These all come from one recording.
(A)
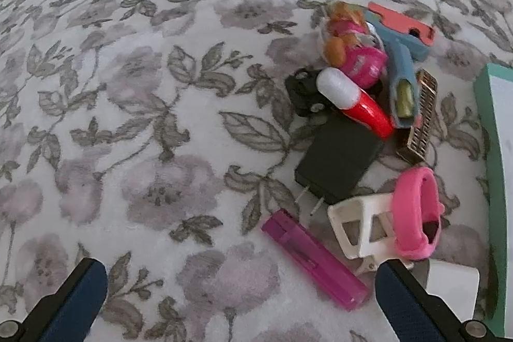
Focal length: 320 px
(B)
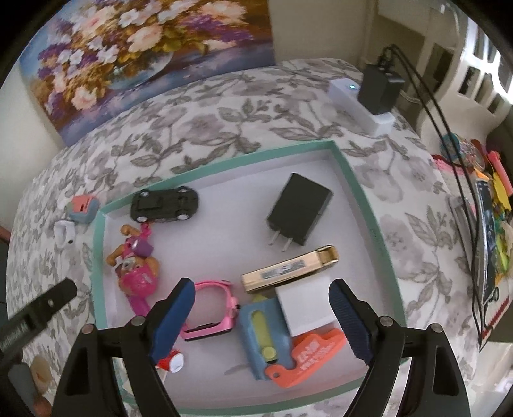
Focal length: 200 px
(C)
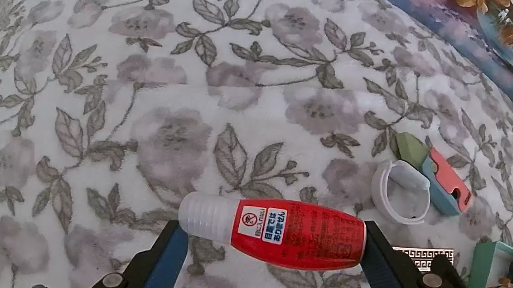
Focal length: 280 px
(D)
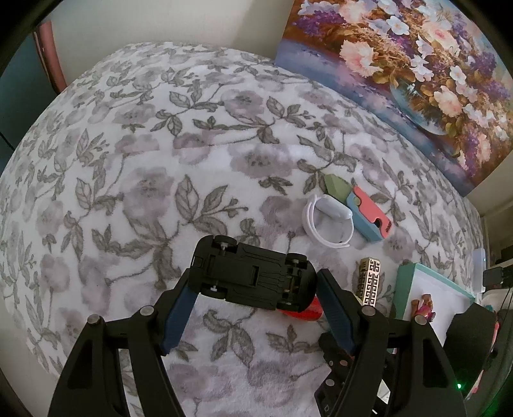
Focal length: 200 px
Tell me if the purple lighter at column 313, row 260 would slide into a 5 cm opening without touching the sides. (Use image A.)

yes

